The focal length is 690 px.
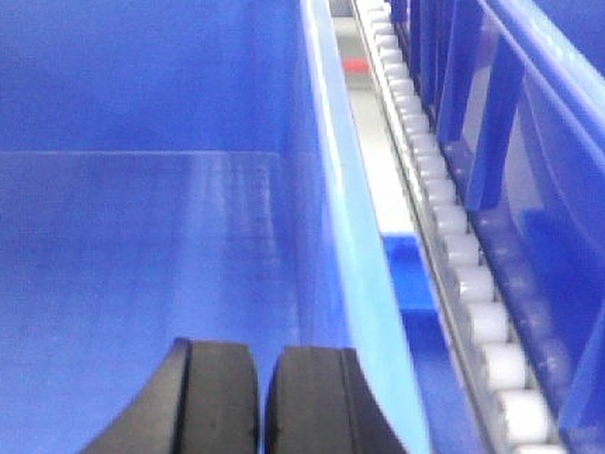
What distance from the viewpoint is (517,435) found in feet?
1.259

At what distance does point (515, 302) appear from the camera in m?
0.448

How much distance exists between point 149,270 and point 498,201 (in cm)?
23.5

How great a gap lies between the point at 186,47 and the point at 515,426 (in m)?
0.330

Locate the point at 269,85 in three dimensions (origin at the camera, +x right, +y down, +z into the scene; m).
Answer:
(-0.025, -0.106, 0.519)

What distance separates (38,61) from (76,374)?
24.7cm

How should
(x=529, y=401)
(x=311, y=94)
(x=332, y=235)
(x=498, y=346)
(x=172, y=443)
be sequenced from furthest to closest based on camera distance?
(x=498, y=346)
(x=529, y=401)
(x=311, y=94)
(x=332, y=235)
(x=172, y=443)

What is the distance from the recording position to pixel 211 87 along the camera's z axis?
1.706 feet

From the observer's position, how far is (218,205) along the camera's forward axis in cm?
50.1

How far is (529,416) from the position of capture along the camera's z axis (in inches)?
15.30

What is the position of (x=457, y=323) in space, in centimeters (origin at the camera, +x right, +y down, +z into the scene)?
(10.1, 6.4, 46.6)

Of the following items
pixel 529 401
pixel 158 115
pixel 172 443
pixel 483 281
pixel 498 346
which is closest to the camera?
pixel 172 443

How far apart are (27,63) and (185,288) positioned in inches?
8.39

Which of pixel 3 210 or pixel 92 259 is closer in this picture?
pixel 92 259

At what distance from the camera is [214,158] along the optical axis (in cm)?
54.7

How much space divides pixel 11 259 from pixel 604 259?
0.348m

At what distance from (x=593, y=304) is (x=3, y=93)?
16.57 inches

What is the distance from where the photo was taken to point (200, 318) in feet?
1.356

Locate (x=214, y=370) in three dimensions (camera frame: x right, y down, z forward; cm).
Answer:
(-1.5, 2.4, 11.4)

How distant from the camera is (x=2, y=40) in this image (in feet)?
1.595

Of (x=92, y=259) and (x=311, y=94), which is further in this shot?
(x=92, y=259)

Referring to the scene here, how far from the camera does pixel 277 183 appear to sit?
1.719 feet

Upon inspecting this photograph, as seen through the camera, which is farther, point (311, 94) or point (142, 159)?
point (142, 159)
